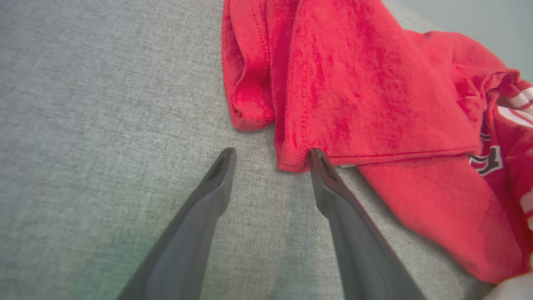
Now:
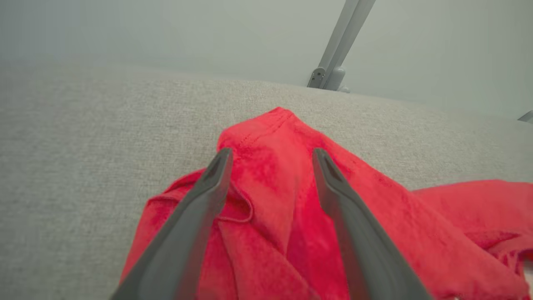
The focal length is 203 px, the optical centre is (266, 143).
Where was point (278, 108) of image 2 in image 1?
out of view
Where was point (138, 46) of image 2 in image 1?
out of view
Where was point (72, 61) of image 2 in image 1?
out of view
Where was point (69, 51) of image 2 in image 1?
out of view
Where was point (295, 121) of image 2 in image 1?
out of view
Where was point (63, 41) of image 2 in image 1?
out of view
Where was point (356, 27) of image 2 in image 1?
out of view
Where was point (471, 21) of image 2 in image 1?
out of view
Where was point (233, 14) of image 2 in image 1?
out of view
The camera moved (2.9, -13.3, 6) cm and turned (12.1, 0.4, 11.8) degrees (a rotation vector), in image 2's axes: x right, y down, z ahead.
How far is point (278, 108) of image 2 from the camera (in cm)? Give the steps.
In image 1: out of view, so can't triangulate
Estimated depth ≈ 20.7 cm
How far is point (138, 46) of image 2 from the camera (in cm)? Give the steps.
In image 1: out of view, so can't triangulate
Estimated depth ≈ 46.9 cm
